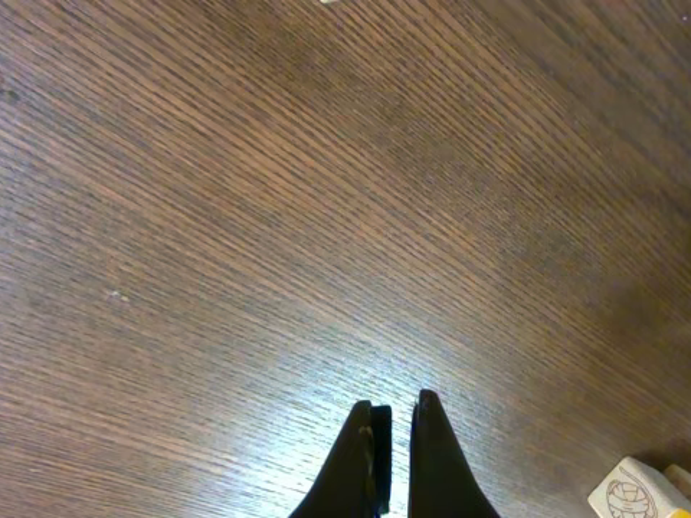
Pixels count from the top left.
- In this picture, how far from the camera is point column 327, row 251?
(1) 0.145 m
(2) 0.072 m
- 1
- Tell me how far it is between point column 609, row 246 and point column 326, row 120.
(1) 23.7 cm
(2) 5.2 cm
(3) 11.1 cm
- 3
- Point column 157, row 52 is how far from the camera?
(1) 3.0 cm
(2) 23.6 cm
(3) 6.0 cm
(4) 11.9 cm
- 4
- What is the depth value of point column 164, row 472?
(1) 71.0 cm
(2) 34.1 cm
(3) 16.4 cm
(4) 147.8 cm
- 3
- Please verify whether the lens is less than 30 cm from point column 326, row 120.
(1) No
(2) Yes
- 2
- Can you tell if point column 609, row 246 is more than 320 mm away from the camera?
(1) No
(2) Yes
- 1
